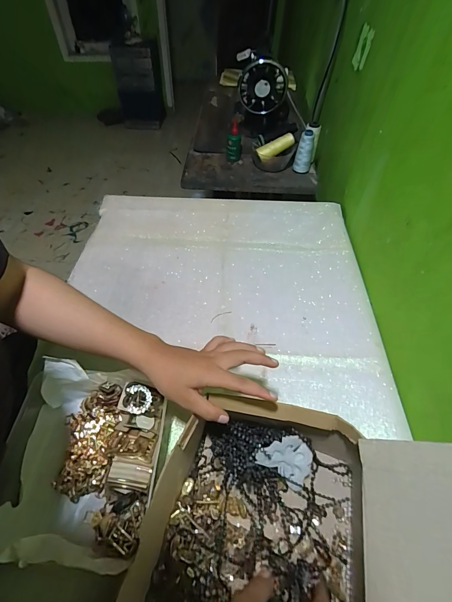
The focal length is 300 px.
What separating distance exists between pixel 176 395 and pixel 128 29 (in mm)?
2567

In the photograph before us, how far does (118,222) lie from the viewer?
70.5 centimetres

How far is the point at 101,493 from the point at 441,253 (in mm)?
537

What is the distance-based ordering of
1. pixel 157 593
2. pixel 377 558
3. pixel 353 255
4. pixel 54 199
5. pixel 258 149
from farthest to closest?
pixel 54 199 → pixel 258 149 → pixel 353 255 → pixel 157 593 → pixel 377 558

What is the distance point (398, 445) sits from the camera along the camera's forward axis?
323mm

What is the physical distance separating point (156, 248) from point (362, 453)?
528mm

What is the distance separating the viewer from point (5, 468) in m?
0.394

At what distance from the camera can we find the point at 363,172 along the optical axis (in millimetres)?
656

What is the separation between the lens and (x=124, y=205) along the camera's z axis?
0.738 meters

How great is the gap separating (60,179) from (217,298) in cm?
189.7

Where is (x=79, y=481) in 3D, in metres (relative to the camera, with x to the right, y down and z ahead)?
(-0.189, 0.227, 0.403)

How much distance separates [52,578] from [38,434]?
0.156 metres

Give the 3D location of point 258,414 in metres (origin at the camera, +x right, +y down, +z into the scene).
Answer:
(0.037, 0.131, 0.382)

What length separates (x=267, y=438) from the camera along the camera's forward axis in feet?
1.322

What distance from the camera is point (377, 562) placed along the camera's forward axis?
0.292 metres

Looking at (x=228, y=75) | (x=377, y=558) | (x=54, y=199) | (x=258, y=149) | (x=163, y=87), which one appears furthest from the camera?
(x=163, y=87)

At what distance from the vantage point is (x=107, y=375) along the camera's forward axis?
0.435 metres

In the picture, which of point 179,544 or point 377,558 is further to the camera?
point 179,544

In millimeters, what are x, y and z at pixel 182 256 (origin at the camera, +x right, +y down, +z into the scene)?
(-97, -102, 657)

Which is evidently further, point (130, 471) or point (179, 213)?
point (179, 213)

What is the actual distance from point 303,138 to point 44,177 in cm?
187.5

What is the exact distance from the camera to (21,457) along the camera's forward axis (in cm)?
40.8

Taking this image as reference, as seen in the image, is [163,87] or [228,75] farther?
[163,87]
